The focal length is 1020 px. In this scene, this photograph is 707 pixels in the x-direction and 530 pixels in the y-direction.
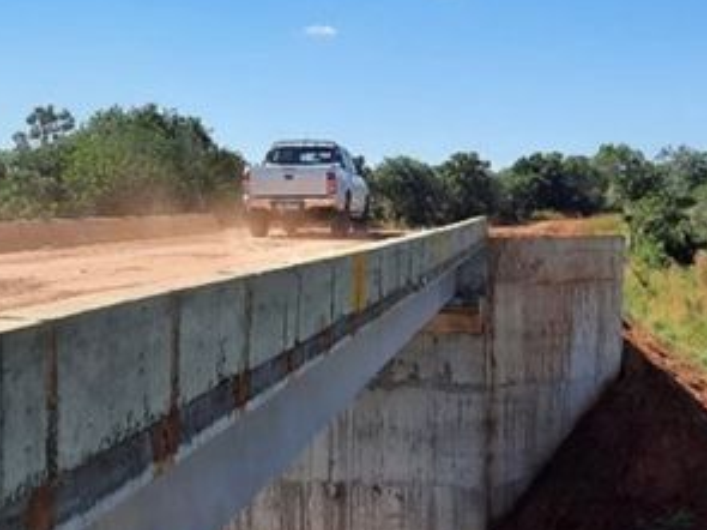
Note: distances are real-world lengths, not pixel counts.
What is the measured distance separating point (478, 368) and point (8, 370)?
1687 cm

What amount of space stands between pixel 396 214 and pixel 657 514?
47951 mm

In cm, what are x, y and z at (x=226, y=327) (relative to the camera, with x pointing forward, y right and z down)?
(518, -65, 32)

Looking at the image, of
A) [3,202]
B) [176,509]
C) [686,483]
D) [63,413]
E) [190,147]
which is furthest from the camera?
[190,147]

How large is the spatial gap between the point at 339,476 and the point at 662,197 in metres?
41.5

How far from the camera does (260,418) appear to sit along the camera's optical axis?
248 inches

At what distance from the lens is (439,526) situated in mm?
19224

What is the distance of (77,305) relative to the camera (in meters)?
3.58

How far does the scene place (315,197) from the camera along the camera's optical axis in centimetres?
1789

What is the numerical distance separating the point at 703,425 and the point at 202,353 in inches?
666

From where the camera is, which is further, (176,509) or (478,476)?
(478,476)

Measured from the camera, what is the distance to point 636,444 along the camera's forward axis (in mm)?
19200

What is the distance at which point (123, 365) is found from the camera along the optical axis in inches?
152

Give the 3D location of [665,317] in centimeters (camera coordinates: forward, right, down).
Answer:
(3410, 1037, 175)

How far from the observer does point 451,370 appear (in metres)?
19.4

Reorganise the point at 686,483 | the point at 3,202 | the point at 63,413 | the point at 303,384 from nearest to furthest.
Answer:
the point at 63,413 → the point at 303,384 → the point at 686,483 → the point at 3,202

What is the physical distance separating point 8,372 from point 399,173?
67543 millimetres

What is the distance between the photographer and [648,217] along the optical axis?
172 ft

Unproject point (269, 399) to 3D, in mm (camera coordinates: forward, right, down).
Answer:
(6395, -529, 845)

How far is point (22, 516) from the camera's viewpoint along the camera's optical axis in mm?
3179

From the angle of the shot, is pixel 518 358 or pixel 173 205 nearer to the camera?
pixel 518 358

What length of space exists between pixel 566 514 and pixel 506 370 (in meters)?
2.84

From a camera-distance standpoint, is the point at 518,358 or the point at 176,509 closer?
the point at 176,509
